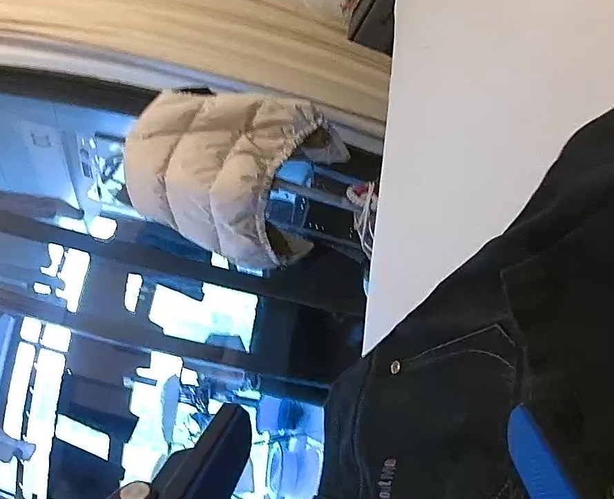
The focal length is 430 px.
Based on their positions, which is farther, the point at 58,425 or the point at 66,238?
the point at 58,425

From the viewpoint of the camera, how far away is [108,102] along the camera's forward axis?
1911 mm

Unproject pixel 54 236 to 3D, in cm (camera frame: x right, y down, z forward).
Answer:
(-105.1, -8.0, 152.9)

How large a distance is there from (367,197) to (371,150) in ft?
1.87

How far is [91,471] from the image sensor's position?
2134mm

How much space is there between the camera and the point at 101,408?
2.32 m

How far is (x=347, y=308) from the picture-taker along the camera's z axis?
174.2cm

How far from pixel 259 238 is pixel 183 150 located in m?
0.39

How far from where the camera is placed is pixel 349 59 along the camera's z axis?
1.97 m

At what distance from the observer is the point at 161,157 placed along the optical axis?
136.2 cm

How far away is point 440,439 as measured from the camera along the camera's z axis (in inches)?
9.84

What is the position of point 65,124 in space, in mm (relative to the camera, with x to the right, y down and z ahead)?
(-1411, -738, 2083)

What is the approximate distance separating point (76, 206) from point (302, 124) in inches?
85.29

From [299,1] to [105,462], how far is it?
2.99 m

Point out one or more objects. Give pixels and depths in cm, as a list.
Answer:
- beige puffer jacket (219, 176): 130.6 cm

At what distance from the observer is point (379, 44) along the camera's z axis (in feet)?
6.51

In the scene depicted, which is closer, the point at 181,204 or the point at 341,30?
the point at 181,204
